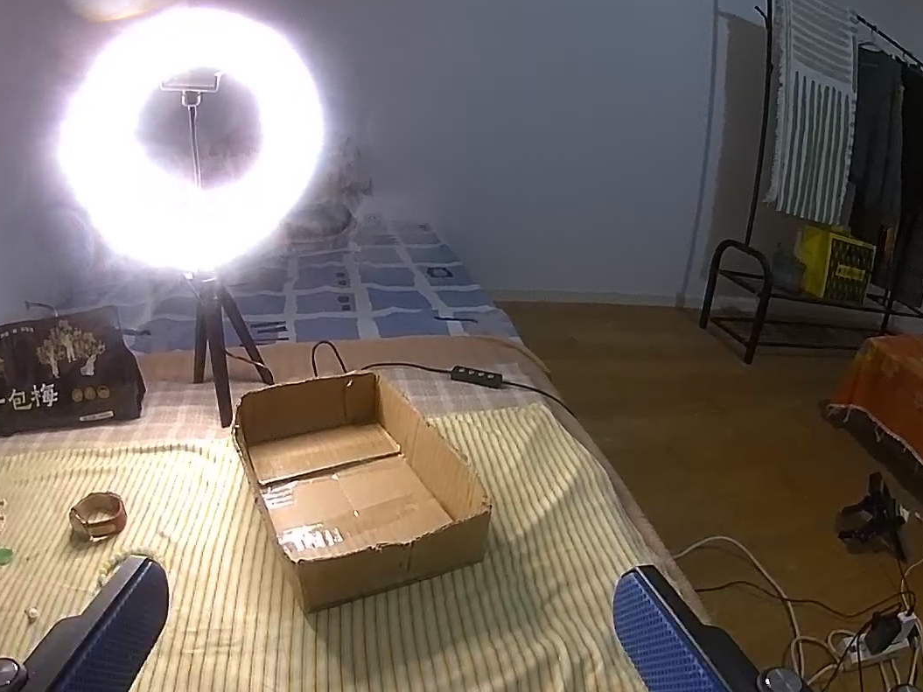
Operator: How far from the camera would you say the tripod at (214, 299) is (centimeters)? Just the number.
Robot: 62.8
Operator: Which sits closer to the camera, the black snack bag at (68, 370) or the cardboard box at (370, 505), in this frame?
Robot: cardboard box
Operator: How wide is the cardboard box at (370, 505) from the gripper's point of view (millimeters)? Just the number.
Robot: 189
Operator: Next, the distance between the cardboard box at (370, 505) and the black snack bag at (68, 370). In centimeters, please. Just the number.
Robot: 42.3
